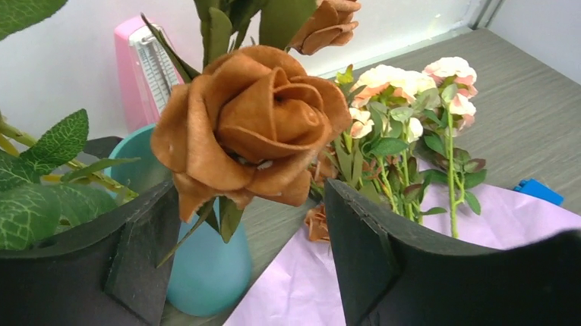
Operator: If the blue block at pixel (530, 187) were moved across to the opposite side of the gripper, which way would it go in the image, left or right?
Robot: Left
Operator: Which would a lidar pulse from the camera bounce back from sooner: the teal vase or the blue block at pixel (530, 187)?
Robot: The teal vase
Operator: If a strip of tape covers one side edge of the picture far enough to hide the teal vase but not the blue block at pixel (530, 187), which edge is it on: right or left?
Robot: Left
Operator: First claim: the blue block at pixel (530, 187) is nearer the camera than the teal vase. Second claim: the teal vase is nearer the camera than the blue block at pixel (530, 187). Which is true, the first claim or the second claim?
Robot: The second claim
